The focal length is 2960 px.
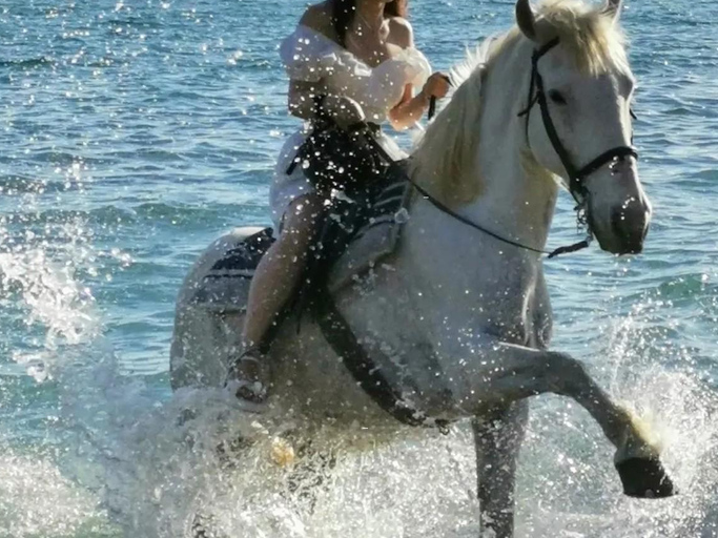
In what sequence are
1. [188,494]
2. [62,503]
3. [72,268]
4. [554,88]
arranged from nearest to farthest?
[554,88] → [188,494] → [62,503] → [72,268]

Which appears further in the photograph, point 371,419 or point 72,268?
point 72,268

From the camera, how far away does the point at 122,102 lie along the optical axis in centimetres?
3501

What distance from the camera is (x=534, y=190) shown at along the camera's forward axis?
33.2ft

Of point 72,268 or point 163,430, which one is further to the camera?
point 72,268

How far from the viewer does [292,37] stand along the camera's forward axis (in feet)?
36.5

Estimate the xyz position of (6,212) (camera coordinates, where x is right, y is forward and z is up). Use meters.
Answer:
(-2.81, 23.62, 0.45)

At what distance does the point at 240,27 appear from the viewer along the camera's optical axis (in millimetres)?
49100

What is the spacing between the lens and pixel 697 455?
46.8ft

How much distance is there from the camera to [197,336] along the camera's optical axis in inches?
477

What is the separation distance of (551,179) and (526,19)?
69 cm

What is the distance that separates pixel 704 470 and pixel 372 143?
408 centimetres

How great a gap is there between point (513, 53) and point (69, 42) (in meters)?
35.1

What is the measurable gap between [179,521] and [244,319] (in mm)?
882

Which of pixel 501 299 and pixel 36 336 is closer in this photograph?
pixel 501 299

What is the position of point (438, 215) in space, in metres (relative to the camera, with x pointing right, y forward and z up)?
(0.28, 10.40, 0.19)

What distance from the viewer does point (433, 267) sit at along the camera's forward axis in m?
10.3

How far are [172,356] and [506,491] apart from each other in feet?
7.52

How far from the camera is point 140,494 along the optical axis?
39.1 feet

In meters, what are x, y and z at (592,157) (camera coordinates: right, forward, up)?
(0.72, 9.18, 0.35)

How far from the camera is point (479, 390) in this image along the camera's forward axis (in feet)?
32.3

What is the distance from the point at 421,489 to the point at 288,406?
188 centimetres

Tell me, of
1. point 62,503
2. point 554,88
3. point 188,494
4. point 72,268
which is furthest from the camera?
point 72,268
